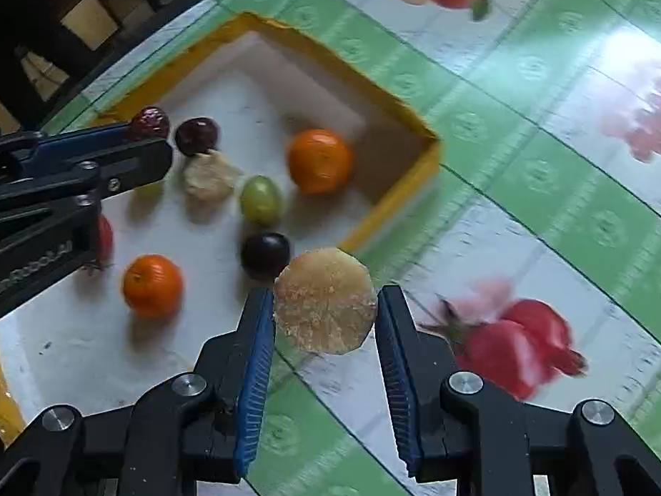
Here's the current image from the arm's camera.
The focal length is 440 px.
**Question:** To nest the small orange at (319, 156) onto the dark red fruit at (148, 124), which horizontal direction must the small orange at (319, 156) move as the camera sees it: left or right?
**Answer:** left

**Question:** Suppose the picture is mirrored top-to-bottom. Is the dark red fruit at (148, 124) then to the left or right of the small orange at (319, 156)?
**Answer:** left

